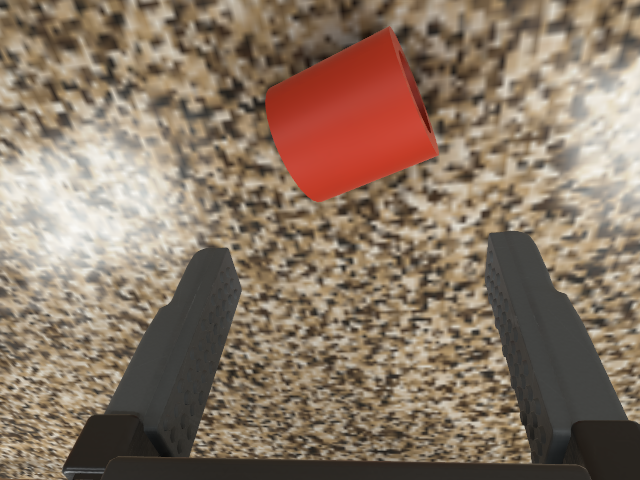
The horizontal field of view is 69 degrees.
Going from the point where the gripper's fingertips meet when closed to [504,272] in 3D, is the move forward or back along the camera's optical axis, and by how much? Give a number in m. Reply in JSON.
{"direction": "back", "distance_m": 0.023}

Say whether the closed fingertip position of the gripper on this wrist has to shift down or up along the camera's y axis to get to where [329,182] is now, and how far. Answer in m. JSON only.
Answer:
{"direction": "up", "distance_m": 0.029}

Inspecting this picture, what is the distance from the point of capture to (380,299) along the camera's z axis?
287 mm

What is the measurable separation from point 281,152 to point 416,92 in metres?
0.07

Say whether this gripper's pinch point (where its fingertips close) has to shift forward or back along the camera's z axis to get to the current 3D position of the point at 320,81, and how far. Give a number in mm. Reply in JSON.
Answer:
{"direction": "forward", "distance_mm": 40}

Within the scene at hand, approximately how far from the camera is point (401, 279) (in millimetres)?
276

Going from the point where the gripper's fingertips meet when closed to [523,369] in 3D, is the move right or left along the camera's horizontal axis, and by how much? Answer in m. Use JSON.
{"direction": "right", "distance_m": 0.029}

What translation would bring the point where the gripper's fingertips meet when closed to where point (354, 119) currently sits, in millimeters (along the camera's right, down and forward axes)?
(2, -49, 35)

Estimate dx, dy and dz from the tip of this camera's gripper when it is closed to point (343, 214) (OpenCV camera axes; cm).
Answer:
(0.3, -2.0, 12.1)

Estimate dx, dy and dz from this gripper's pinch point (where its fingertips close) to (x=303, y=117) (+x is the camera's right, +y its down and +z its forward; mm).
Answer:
(-16, -51, 41)

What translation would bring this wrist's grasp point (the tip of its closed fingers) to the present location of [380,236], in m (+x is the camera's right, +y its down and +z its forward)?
(0.023, -0.008, 0.128)

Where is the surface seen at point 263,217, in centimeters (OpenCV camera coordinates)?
(-3.1, -1.2, 25.7)

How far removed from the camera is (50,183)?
256 mm

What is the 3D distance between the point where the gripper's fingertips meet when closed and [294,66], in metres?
0.11

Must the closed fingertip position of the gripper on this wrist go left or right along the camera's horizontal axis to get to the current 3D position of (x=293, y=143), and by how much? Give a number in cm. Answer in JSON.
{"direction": "left", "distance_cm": 2.0}

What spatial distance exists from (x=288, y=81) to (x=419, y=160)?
5.9cm

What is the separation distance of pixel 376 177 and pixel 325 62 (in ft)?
0.16

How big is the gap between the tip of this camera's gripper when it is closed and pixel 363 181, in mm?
64

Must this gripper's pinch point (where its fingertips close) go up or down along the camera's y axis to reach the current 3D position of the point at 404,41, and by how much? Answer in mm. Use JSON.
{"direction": "up", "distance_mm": 89}

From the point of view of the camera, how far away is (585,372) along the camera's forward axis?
83 millimetres
